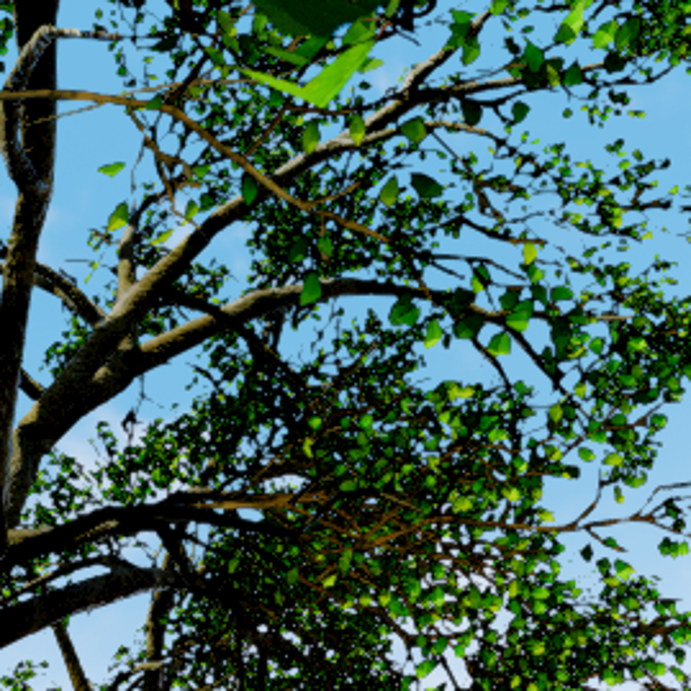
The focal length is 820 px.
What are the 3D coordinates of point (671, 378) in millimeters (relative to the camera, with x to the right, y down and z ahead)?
(2198, 238, 5342)

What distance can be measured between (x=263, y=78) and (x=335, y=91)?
0.07 m

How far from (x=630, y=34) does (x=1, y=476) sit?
16.1ft

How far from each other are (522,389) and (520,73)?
242cm

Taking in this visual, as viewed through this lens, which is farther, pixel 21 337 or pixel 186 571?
pixel 186 571

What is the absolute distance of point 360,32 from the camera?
8.42 ft

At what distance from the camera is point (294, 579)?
19.2 feet

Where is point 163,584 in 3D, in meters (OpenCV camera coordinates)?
(-1.90, 2.56, 8.70)

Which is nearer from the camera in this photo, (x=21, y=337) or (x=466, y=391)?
(x=21, y=337)

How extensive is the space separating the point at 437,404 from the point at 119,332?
377 cm

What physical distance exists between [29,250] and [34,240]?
3.0 inches

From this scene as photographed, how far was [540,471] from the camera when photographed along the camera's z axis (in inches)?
234

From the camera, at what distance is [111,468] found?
13.4 metres

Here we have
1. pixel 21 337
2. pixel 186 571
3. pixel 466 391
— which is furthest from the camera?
pixel 186 571

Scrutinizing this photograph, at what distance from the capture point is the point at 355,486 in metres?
5.87

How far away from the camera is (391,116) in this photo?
9.76m

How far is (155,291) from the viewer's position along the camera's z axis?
29.3 ft

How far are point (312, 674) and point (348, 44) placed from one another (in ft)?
43.0

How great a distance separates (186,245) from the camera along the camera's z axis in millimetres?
9150

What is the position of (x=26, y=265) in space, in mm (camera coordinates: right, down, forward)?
(-2055, -491, 5626)

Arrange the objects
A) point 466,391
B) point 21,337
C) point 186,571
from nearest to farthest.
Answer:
point 21,337, point 466,391, point 186,571

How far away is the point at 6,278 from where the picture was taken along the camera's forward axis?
5618 millimetres
